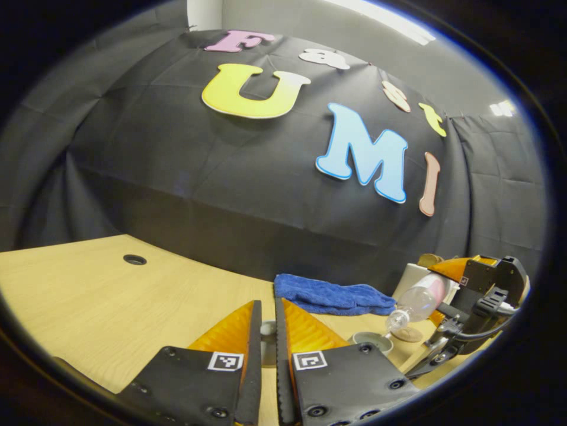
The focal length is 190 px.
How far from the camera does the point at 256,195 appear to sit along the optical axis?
519mm

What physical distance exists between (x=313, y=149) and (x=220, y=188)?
310 millimetres

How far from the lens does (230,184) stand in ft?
1.655

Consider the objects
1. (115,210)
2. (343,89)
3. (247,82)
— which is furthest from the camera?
(343,89)

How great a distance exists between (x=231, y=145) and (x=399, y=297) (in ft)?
2.677

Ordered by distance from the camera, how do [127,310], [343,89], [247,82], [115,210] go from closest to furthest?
[127,310]
[115,210]
[247,82]
[343,89]

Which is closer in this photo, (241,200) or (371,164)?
(241,200)

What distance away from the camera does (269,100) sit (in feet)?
1.710

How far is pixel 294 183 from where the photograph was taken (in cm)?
54.1

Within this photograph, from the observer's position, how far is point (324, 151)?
563 millimetres

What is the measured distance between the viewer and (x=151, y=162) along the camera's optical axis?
44.6 cm

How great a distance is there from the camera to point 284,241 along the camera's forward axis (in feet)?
1.756

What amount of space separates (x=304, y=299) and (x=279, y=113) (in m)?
0.597

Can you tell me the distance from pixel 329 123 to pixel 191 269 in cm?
66.7

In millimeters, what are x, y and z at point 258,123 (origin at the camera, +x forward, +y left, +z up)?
(524, 71, 318)

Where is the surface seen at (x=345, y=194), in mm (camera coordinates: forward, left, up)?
(572, -197, 67)

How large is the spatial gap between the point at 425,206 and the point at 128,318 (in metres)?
0.972

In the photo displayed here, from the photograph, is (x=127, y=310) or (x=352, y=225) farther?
(x=352, y=225)

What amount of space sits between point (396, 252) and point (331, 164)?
43.9 cm

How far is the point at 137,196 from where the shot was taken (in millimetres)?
443

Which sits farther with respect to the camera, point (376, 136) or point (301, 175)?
point (376, 136)

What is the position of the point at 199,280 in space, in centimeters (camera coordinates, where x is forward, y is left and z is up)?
(37.3, 18.7, -17.5)

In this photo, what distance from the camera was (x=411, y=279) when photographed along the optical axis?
1.701 feet
